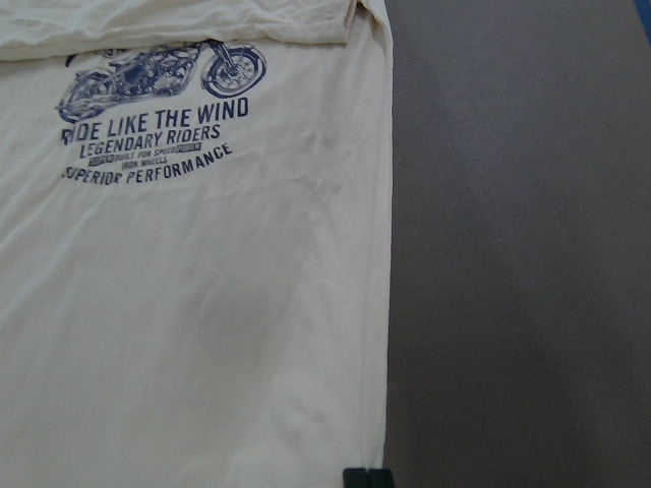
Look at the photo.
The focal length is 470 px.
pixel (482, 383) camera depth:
24 cm.
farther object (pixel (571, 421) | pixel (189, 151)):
Pixel (189, 151).
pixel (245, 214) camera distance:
31 cm.
